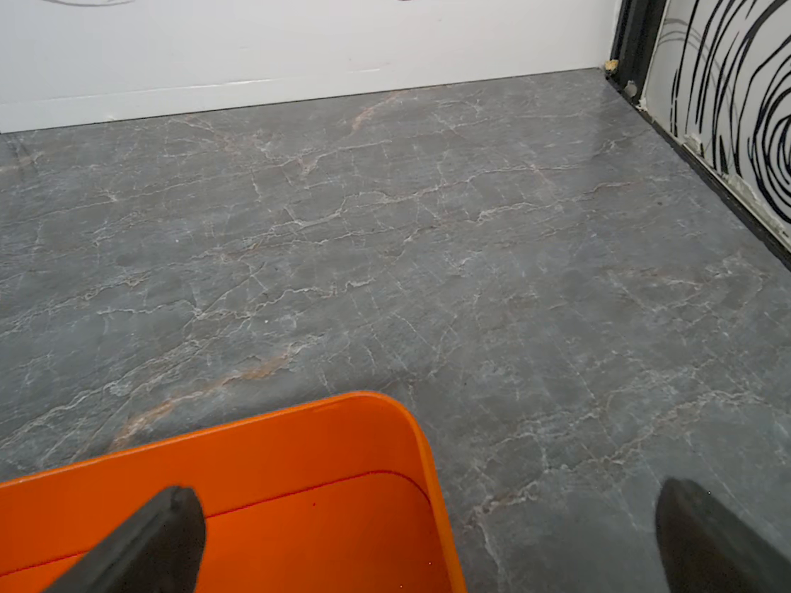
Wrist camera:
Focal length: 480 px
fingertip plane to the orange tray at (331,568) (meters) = 0.04
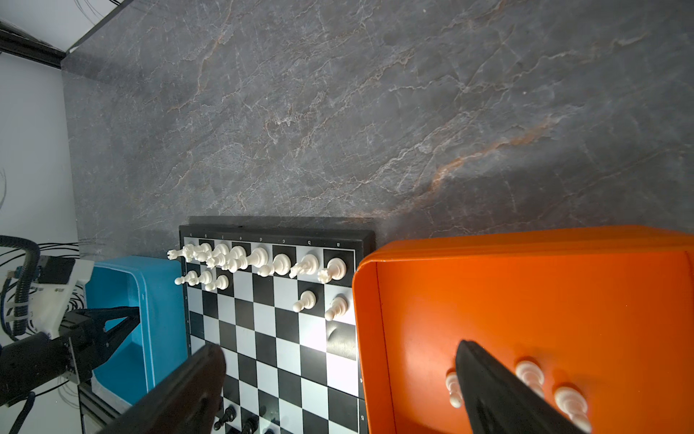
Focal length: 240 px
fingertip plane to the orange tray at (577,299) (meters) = 0.05
